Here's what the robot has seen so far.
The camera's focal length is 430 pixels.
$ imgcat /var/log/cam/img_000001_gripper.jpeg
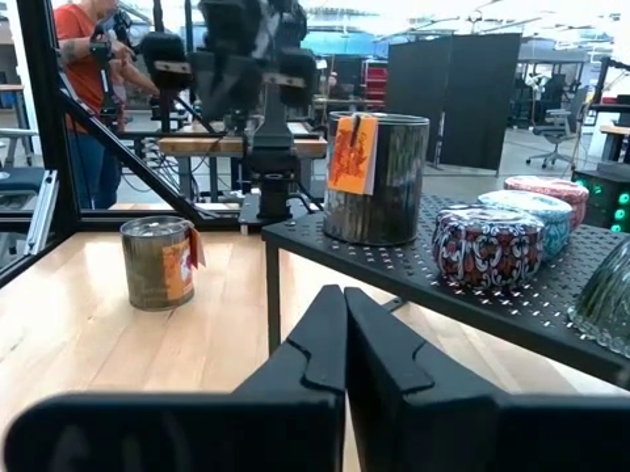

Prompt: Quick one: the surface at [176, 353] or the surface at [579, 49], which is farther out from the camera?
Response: surface at [579, 49]

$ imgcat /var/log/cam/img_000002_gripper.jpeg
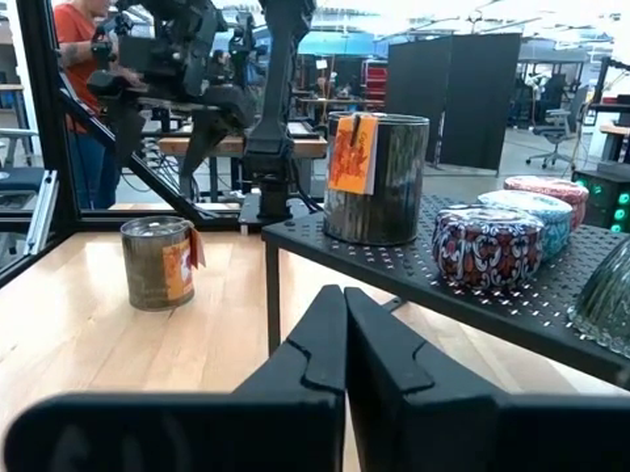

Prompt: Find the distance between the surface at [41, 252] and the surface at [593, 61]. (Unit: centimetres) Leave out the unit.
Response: 425.8

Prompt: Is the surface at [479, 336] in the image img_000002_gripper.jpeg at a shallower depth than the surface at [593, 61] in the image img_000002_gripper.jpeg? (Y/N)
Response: Y.

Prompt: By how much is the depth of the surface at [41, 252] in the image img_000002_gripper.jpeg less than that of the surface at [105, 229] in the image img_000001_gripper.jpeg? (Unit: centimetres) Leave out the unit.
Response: 10.8

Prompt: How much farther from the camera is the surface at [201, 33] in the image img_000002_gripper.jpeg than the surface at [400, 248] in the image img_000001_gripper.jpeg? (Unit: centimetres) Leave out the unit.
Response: 13.5

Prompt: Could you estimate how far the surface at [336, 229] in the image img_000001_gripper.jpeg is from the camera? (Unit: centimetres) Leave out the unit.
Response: 34.5

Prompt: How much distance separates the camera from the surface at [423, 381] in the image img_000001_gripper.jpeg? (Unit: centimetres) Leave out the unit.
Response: 6.2

